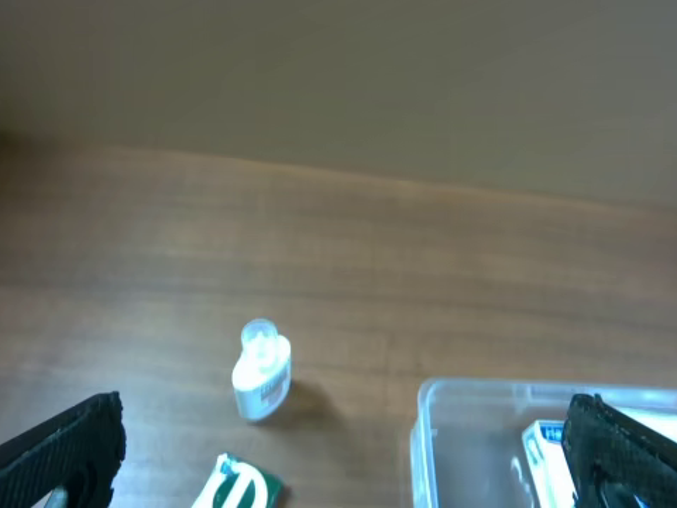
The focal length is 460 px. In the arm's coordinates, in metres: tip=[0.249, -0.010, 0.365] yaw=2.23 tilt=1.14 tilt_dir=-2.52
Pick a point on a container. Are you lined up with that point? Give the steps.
Container: at (476, 411)
Going straight down, the gripper lands: below the image
Error right in the image ≈ 0.171 m
Error up in the image ≈ 0.144 m
Image right, in the arm's axes = (cos(yaw), sin(yaw)) = (cos(2.23), sin(2.23)) = (-0.612, 0.790)
Image up, in the arm's axes = (-sin(yaw), cos(yaw)) = (-0.790, -0.612)
Move = error right × image right + error up × image up = 0.171 × (-0.612, 0.790) + 0.144 × (-0.790, -0.612) = (-0.218, 0.047) m
New position = tip + move = (0.249, -0.010) + (-0.218, 0.047) = (0.031, 0.037) m
Length of the move = √((-0.218)² + 0.047²) = 0.223 m
Lined up (within 0.02 m)? 0.223 ≥ 0.02, so no
